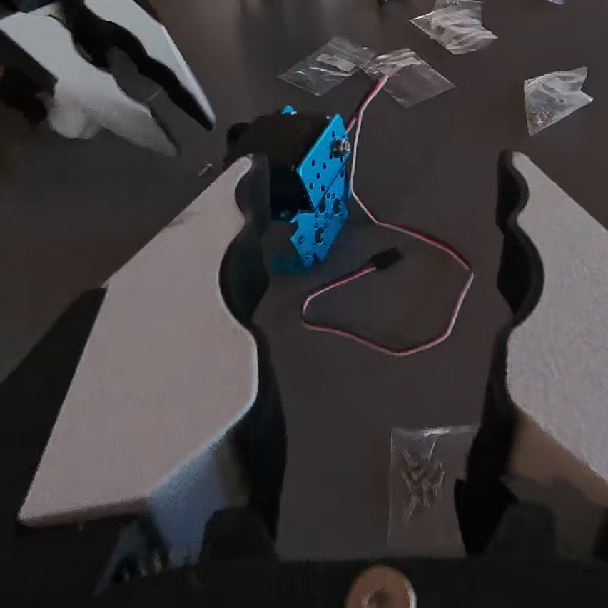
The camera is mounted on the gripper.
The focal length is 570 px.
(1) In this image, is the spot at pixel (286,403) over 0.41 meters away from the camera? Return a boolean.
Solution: False
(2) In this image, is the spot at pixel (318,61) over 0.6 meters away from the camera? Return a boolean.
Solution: False
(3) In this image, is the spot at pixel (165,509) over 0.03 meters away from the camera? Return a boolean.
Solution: True
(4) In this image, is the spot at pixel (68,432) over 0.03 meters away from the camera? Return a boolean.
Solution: True
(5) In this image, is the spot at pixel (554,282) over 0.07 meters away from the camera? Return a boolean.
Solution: True
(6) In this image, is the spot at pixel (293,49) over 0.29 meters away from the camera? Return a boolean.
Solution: True
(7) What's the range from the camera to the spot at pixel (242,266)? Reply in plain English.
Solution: The distance from the camera to the spot at pixel (242,266) is 0.104 meters.
